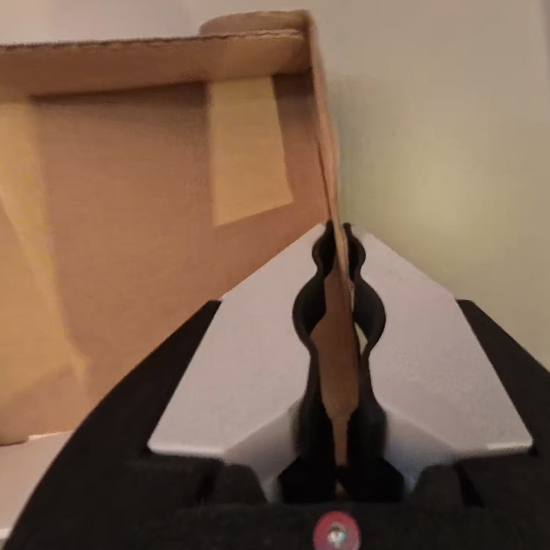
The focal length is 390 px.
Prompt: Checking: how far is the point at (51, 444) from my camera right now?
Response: Close to 0.213 m.

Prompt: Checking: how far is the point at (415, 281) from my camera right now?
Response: Close to 0.097 m.

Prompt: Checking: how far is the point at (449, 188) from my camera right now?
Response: Close to 0.167 m.

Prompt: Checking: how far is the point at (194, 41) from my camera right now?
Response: Close to 0.112 m.

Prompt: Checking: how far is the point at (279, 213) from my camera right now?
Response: Close to 0.151 m.

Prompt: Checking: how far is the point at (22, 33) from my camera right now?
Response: Close to 0.166 m.

